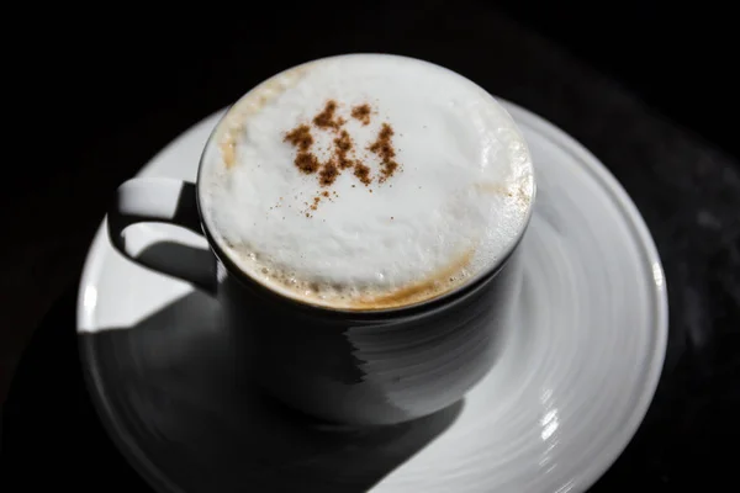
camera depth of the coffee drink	31 cm
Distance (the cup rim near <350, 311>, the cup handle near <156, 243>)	7 cm
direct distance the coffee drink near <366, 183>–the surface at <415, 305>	4 cm
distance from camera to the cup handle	34 cm
